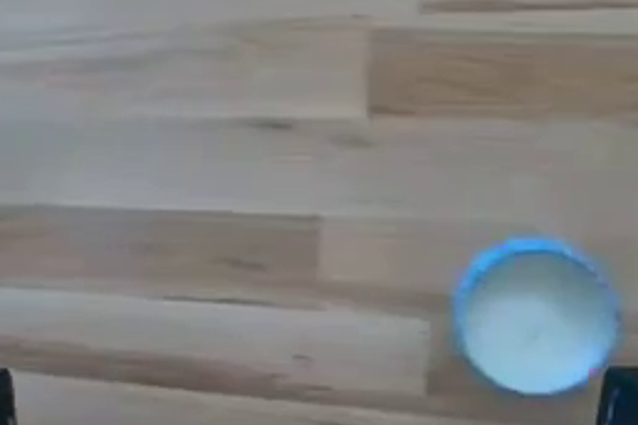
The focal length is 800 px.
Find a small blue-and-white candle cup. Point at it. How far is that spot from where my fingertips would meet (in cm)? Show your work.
Where the fingertips would meet: at (325, 395), depth ~ 10.9 cm
Small blue-and-white candle cup: at (537, 319), depth ~ 31.8 cm
Ahead = object depth - fingertip depth = 31.8 - 10.9 = 20.9 cm
Right of the fingertips ~ 10.5 cm
Down from the fingertips ~ 0.6 cm
Distance = sqrt(ahead**2 + right**2 + down**2) = sqrt(20.9**2 + 10.5**2 + 0.6**2) = 23.4 cm
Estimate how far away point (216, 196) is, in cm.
38.0
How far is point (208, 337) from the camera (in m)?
0.389
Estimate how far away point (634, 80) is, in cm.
32.2
